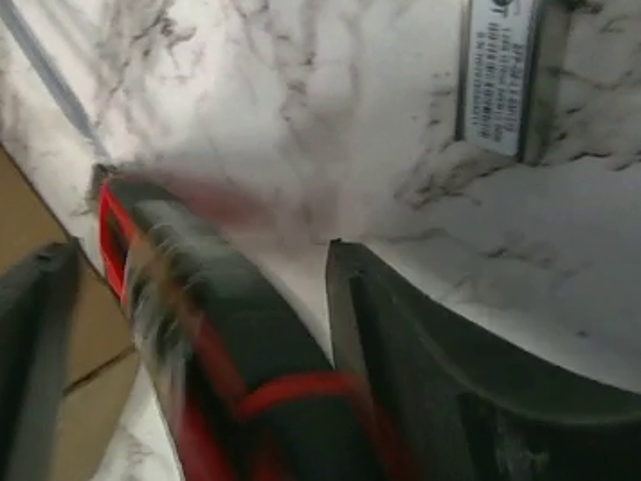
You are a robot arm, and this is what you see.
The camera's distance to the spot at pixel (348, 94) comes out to 145 mm.
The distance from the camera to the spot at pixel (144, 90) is 196 mm.
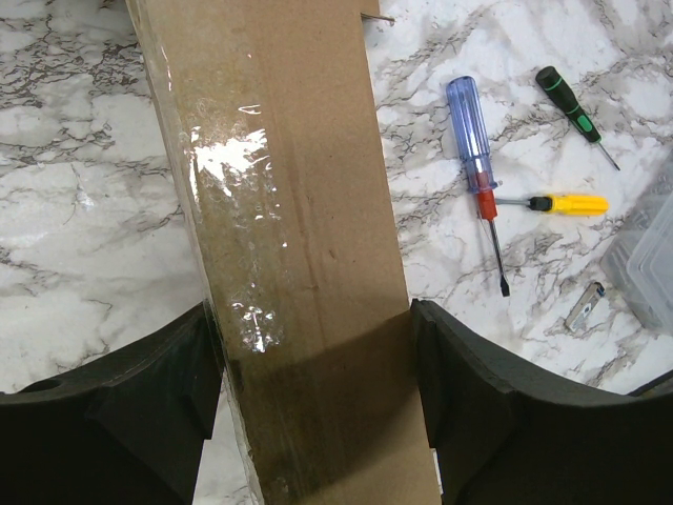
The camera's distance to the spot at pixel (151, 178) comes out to 268 mm.
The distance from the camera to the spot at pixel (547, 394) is 66 mm.
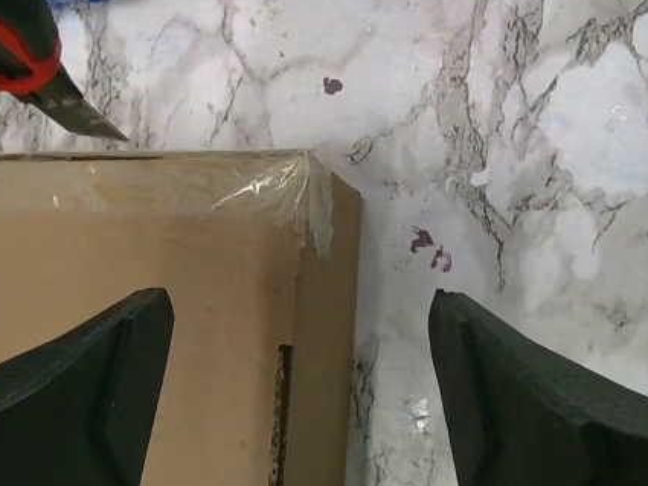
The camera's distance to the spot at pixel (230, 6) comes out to 283 mm.
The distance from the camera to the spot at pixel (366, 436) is 240 mm.
